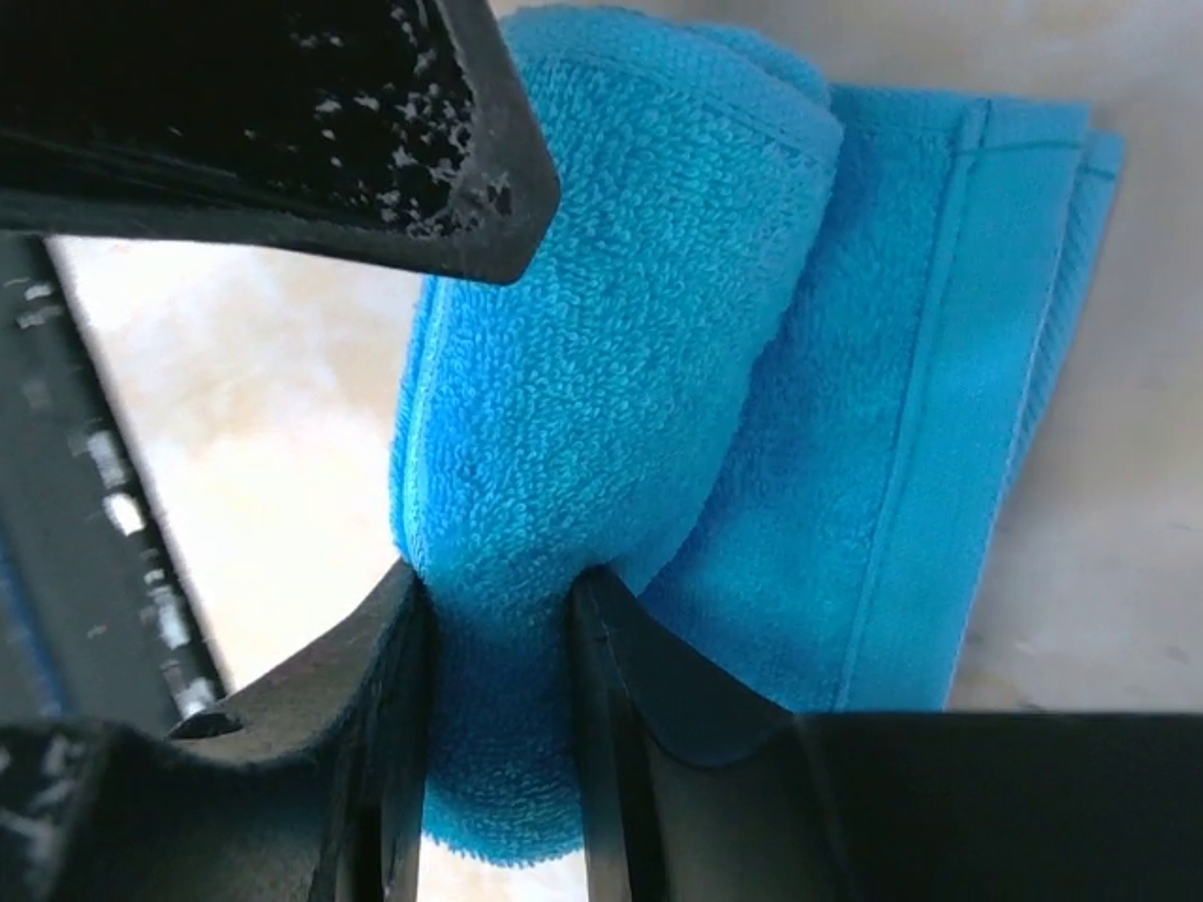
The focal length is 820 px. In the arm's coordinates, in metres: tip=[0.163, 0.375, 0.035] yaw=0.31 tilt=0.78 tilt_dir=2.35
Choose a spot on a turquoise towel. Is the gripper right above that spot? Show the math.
Turquoise towel: pixel (621, 378)
Spot straight below the gripper: (557, 535)
Error right in the image ≈ 0.028 m
Error up in the image ≈ 0.038 m
Image right, in the arm's axes = (cos(yaw), sin(yaw)) = (cos(0.31), sin(0.31)) = (0.952, 0.305)
Image up, in the arm's axes = (-sin(yaw), cos(yaw)) = (-0.305, 0.952)
Move = error right × image right + error up × image up = 0.028 × (0.952, 0.305) + 0.038 × (-0.305, 0.952) = (0.015, 0.045) m
New position = tip + move = (0.163, 0.375) + (0.015, 0.045) = (0.178, 0.420) m
Length of the move = √(0.015² + 0.045²) = 0.047 m
Lined up (within 0.02 m)? 0.047 ≥ 0.02, so no
